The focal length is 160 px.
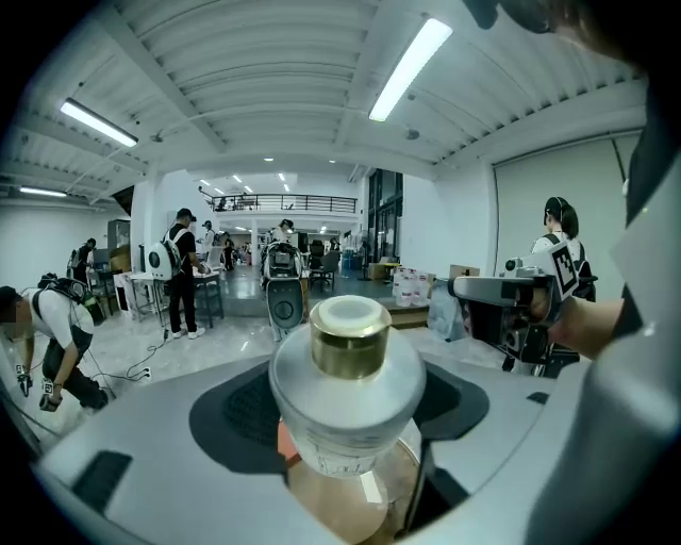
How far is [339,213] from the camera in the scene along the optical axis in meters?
6.642

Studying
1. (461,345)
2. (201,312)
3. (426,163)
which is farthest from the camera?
(426,163)

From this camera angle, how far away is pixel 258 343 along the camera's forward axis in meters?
1.782

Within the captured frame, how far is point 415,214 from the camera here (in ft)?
11.520

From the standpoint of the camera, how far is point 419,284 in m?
2.811

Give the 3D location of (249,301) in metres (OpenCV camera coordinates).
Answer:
(-1.572, 0.468, 2.473)

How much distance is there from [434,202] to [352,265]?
411.6cm

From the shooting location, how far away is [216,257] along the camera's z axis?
9.455 feet

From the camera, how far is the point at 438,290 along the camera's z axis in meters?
2.135

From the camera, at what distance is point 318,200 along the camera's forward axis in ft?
21.321

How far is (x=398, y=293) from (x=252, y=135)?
142.98 inches

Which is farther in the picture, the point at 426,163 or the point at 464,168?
the point at 426,163

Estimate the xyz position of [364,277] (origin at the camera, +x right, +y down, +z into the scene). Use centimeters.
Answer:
(65.6, 10.3, 490.7)

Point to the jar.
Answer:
(346, 394)

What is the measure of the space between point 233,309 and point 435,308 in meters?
3.264

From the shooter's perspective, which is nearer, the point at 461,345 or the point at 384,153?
the point at 461,345

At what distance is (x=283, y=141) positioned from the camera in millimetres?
2032

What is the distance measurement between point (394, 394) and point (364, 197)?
6925mm
